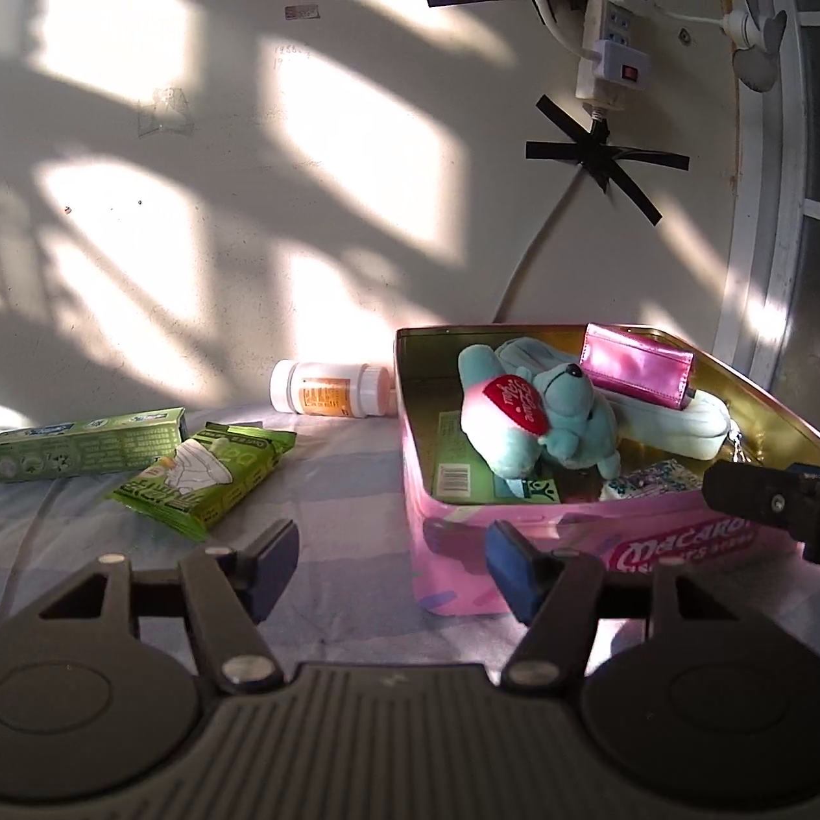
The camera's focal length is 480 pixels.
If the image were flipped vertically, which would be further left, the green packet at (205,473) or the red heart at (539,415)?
the green packet
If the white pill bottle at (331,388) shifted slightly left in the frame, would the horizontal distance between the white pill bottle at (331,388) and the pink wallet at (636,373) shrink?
no
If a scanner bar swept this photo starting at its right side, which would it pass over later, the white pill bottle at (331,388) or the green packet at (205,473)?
the green packet
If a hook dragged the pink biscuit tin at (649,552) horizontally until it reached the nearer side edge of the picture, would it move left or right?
right
